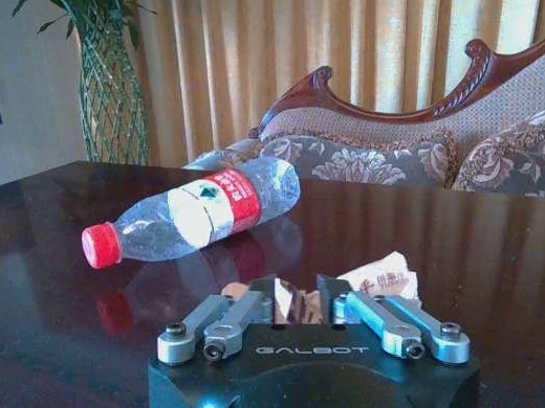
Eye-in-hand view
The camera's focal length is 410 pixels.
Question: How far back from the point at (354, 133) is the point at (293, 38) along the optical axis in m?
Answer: 0.60 meters

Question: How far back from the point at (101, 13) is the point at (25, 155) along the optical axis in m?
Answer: 0.65 meters

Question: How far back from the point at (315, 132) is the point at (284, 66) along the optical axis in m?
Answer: 0.71 meters

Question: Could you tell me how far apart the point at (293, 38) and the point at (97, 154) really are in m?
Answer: 1.17 meters

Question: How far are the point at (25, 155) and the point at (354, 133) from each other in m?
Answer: 1.98 meters

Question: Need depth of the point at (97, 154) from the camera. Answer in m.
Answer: 1.99 meters

